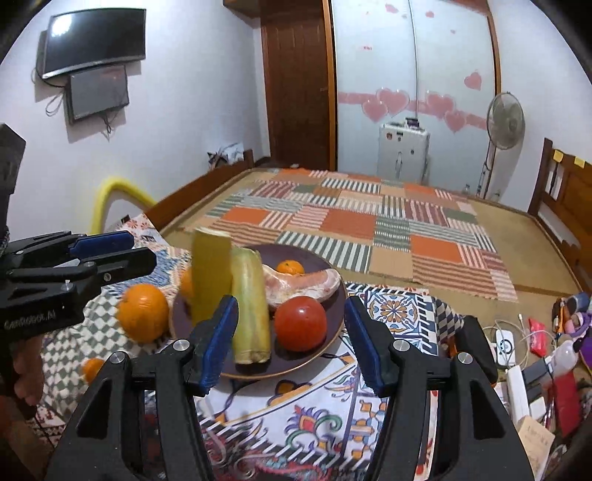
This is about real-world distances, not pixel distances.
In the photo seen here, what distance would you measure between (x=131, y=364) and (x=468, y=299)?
0.653 metres

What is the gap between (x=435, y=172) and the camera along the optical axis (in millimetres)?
1648

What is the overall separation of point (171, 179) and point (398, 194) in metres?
1.514

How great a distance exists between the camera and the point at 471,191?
1.561 m

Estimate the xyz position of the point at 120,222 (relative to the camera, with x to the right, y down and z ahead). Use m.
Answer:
(-1.062, -0.148, 1.146)

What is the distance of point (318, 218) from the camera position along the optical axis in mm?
813

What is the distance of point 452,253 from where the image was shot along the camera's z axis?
59.8cm

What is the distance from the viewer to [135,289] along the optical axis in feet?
0.667

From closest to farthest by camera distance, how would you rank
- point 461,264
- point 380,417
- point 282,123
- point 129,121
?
point 380,417 < point 461,264 < point 129,121 < point 282,123

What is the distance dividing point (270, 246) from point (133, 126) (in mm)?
1426

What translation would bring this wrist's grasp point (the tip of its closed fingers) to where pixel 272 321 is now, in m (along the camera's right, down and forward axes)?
(-0.018, 0.040, 0.094)

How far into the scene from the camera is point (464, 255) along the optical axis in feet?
1.906

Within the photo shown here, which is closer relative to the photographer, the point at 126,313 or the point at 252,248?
the point at 126,313

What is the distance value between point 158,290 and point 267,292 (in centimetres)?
12.2

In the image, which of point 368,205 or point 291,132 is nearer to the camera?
point 368,205

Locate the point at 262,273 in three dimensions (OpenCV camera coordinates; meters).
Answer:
(-0.025, 0.027, 0.217)

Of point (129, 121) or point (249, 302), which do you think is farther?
point (129, 121)

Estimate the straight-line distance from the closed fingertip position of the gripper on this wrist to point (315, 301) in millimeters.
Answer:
69

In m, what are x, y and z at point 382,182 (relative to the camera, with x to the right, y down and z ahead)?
(0.486, -0.329, 1.101)

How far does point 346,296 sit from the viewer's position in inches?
8.99

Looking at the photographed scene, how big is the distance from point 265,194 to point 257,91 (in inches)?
83.76

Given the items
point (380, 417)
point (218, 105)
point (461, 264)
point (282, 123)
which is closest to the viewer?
point (380, 417)

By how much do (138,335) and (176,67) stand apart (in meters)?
1.889

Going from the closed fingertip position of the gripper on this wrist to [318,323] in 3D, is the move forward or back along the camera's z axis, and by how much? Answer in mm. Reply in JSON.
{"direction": "forward", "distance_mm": 51}

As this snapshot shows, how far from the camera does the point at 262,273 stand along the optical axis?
0.216 m

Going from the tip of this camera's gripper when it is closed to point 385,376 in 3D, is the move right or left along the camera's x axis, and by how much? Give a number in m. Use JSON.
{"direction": "right", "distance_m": 0.032}

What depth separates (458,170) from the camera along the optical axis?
1532 mm
